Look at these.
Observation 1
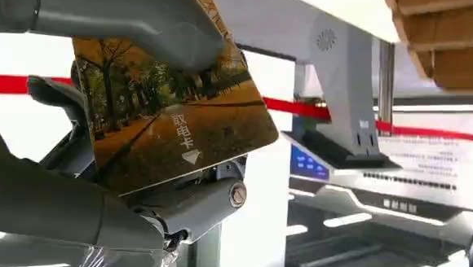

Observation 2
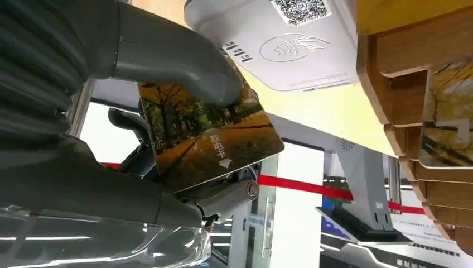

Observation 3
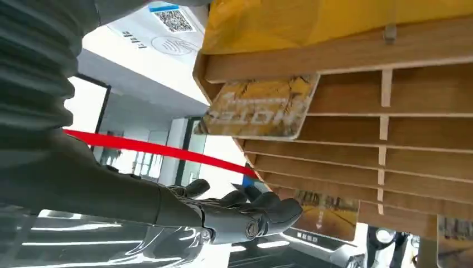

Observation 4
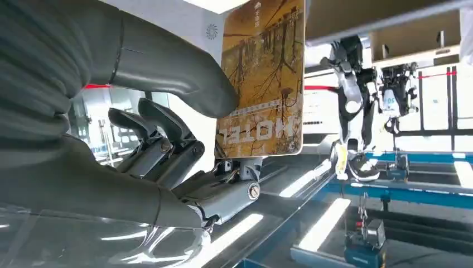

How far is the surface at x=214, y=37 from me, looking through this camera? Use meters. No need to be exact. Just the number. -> 1.4
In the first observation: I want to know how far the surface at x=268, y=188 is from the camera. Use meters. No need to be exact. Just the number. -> 4.0
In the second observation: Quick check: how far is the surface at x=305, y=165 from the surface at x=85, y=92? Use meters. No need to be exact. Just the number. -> 3.4
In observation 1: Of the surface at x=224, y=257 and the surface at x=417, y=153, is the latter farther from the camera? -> Yes.
